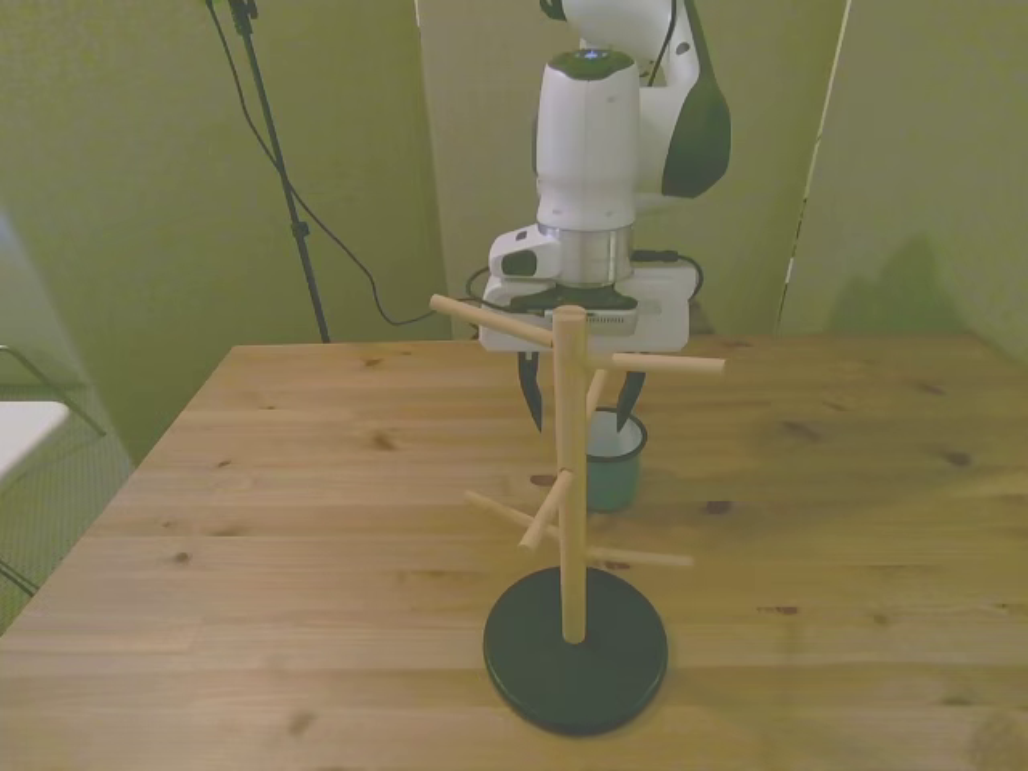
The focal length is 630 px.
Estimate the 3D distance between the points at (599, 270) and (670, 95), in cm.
17.4
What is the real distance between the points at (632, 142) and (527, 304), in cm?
16.7
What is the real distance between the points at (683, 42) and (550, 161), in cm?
22.8
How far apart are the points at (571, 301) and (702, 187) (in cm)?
16.1
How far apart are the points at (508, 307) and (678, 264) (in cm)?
16.1
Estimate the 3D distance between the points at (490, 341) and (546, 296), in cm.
7.0
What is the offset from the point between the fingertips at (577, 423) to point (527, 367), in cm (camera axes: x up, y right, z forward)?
5.8, -5.4, -4.2
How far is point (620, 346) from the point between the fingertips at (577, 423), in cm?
10.7
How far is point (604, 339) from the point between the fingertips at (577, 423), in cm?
10.9
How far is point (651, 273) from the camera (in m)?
0.571
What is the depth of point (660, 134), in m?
0.557
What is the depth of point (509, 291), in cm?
57.8
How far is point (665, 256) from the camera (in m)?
0.571
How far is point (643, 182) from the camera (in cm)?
58.7
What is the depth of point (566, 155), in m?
0.500
